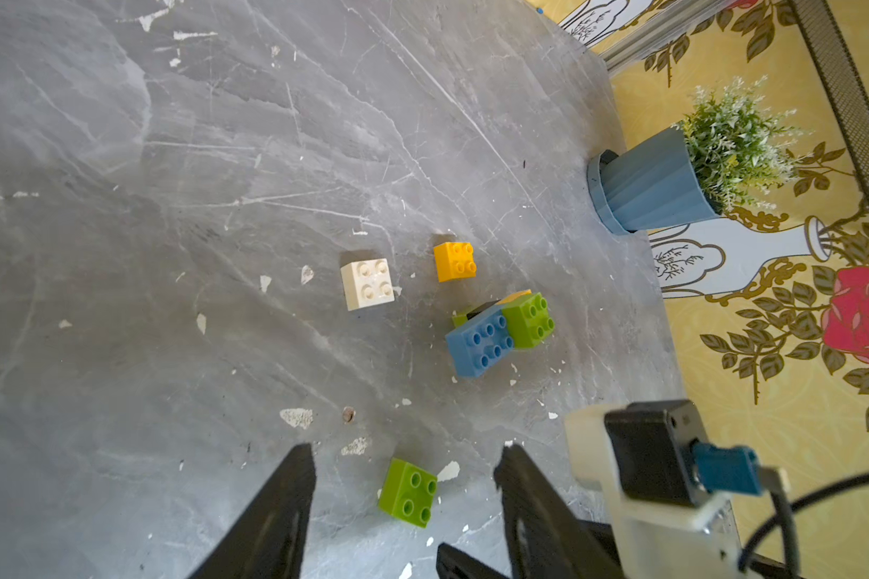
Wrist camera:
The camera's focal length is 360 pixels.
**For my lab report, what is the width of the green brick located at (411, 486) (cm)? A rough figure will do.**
4

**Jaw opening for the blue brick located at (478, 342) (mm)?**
35

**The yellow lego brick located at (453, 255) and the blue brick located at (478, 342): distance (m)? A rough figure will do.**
0.09

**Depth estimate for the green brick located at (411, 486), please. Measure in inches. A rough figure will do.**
10

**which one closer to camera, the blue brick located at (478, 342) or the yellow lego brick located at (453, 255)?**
blue brick

